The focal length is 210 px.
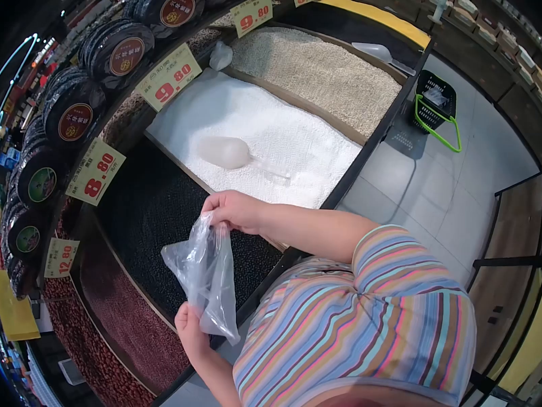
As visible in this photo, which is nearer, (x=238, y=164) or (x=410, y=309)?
(x=410, y=309)

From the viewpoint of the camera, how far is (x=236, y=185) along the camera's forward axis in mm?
589

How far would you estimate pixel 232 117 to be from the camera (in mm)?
634

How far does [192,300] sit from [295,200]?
0.38m

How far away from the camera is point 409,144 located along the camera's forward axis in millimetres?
1372

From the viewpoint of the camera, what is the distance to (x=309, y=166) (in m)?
0.60

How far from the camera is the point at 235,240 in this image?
0.57 m

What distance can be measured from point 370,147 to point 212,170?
0.48 m

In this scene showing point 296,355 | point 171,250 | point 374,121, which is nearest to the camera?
point 296,355

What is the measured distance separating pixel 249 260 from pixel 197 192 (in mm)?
247

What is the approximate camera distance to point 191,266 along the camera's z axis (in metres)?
0.31

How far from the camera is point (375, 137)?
0.58m

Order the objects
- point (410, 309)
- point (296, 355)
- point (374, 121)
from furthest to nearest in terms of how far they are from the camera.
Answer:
point (374, 121), point (296, 355), point (410, 309)

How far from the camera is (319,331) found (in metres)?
0.20

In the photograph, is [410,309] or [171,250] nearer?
[410,309]

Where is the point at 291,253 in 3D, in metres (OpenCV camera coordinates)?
(0.053, 0.132, 0.539)

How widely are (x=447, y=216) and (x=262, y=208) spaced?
5.187ft

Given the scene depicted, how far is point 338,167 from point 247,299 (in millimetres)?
460

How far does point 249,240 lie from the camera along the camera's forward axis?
572mm

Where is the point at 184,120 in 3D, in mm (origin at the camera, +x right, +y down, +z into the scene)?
(-310, -297, 658)

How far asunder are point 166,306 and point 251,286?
11.66 inches

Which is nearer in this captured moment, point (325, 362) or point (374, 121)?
point (325, 362)

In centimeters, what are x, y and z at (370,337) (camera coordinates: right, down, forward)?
(9.2, 12.4, 14.8)
